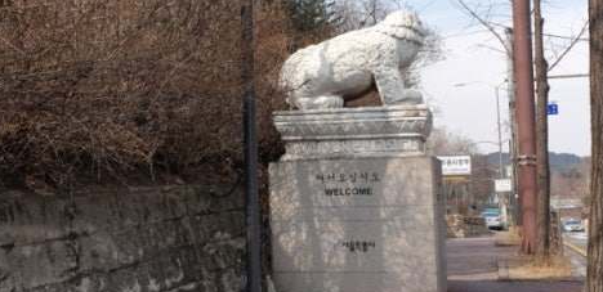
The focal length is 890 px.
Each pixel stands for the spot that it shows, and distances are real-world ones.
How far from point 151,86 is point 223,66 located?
5.70 feet

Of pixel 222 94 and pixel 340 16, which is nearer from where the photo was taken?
pixel 222 94

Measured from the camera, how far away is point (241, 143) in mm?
10741

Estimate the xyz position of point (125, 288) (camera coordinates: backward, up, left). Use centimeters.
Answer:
(-703, -113, 139)

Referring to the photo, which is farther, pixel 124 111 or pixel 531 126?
pixel 531 126

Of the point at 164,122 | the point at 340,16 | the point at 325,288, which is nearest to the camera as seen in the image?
the point at 164,122

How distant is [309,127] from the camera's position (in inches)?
430

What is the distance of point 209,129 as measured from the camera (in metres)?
9.74

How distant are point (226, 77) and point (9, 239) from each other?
377 cm

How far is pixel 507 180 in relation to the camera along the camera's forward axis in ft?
164

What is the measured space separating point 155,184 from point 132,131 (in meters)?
1.20

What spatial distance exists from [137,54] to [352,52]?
189 inches

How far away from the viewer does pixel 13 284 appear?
5.69m

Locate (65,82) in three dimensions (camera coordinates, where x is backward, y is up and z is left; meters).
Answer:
(-5.85, 0.42, 1.56)

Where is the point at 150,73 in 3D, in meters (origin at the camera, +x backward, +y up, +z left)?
(-7.04, 0.57, 1.20)

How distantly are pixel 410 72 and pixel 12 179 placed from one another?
56.9 ft

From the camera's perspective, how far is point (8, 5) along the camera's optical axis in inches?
214

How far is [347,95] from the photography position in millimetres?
11391

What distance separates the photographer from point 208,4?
827cm

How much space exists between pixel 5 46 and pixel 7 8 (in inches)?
9.3

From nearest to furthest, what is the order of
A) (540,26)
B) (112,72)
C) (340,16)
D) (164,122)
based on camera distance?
1. (112,72)
2. (164,122)
3. (540,26)
4. (340,16)

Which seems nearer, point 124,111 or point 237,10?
point 124,111

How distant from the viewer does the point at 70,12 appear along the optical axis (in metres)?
6.07
